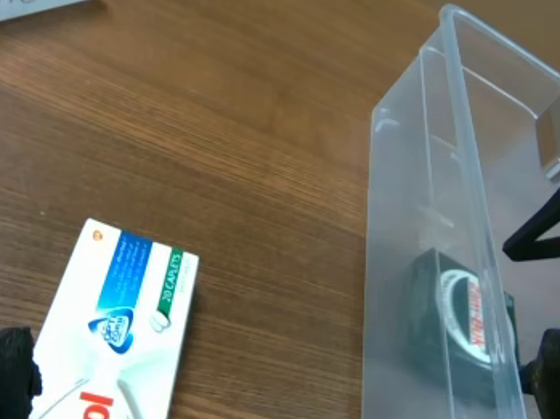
Q: How far in front of the end effector tip, along its axis, is the container at (464, 305)?
[1] 95 millimetres [2] 62 millimetres
A: 1
Q: Compute the lateral displacement of the container at (464, 305) from the center of the fingertips.
[1] left: 72 millimetres [2] right: 72 millimetres
A: 2
